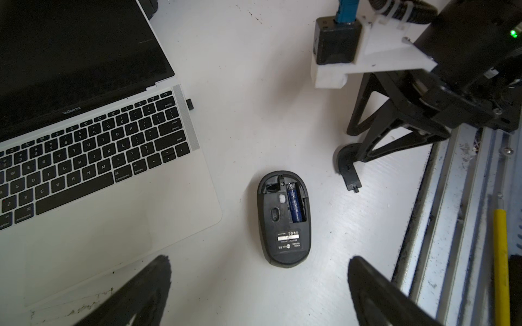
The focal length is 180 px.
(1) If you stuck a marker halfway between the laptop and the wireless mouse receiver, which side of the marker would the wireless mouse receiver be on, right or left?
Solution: Right
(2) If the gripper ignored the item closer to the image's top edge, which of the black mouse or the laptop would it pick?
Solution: The black mouse
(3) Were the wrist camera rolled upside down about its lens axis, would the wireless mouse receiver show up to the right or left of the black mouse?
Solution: Right
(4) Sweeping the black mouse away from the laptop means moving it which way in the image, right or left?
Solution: Right
